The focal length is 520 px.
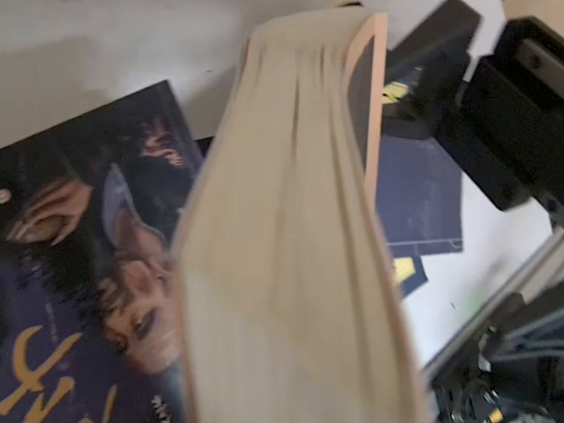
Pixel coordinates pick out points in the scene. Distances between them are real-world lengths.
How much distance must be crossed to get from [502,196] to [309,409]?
209mm

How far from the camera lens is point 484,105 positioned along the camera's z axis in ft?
0.775

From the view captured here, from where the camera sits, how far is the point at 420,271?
1.602ft

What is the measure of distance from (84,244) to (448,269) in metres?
0.404

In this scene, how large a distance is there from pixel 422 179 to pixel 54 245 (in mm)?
259

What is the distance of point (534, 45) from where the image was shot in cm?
21.1

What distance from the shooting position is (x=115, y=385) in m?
0.241

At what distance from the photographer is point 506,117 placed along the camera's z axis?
0.747ft

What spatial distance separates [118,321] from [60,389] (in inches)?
1.28

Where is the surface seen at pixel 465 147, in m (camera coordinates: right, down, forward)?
(0.089, -0.030, 0.252)

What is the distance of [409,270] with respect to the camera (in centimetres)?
46.1

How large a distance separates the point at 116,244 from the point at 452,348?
1.309 feet

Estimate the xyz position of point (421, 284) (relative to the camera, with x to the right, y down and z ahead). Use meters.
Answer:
(0.131, 0.061, 0.501)

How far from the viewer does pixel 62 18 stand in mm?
284

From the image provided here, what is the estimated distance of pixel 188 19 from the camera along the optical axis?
340 millimetres

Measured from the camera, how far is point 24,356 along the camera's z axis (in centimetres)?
21.6

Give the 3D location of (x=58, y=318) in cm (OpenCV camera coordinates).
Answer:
(-9.2, 4.0, 22.5)
